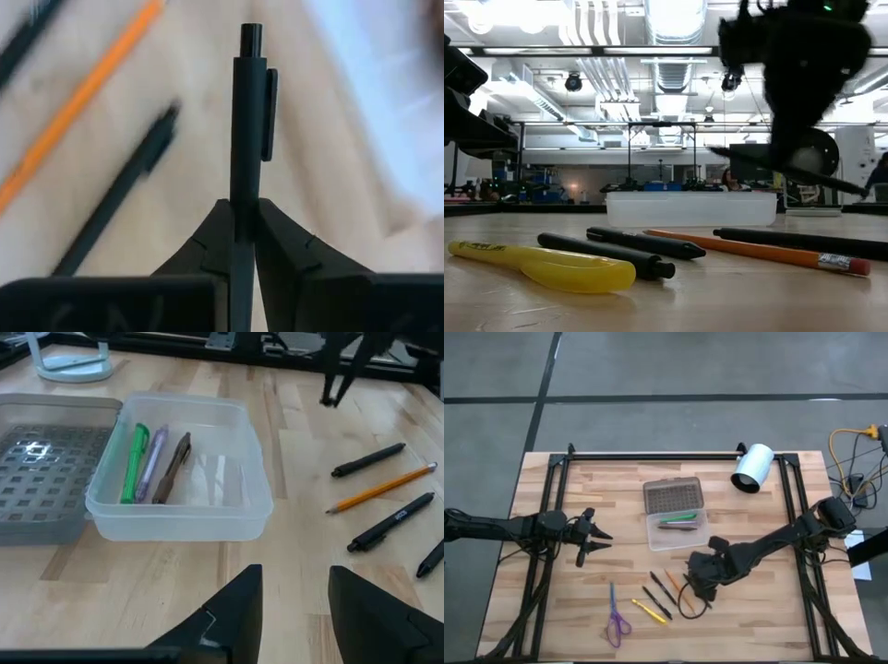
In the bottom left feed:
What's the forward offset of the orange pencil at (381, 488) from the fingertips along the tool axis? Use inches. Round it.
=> About 10 inches
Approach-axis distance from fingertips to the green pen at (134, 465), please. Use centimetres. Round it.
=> About 22 centimetres
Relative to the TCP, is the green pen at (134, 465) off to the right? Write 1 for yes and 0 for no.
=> 0
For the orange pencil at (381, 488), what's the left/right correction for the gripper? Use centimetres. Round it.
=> Right: 11 centimetres
